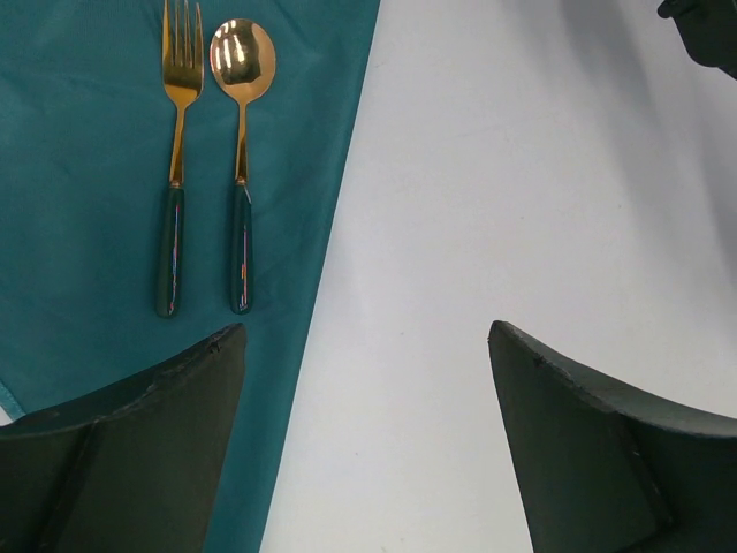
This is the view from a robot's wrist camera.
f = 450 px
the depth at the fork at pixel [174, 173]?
28.8 cm
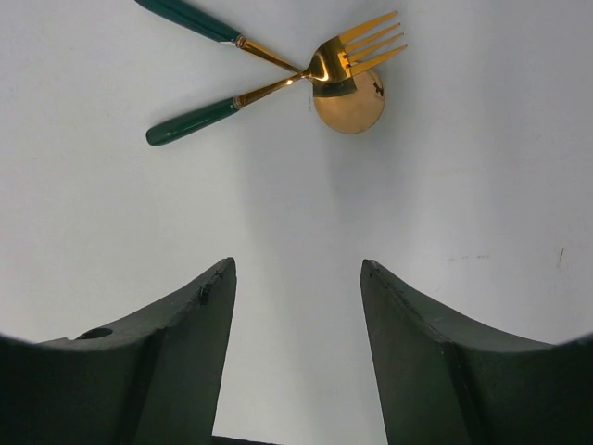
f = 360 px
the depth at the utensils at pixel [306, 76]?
22.1 cm
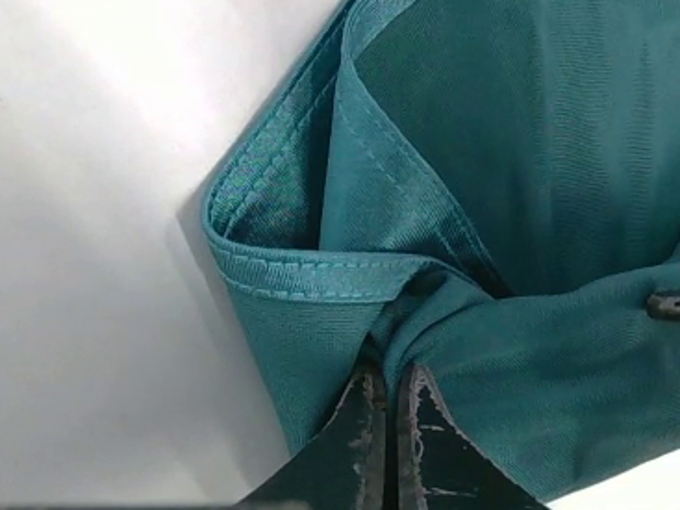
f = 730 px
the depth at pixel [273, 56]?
13.7 cm
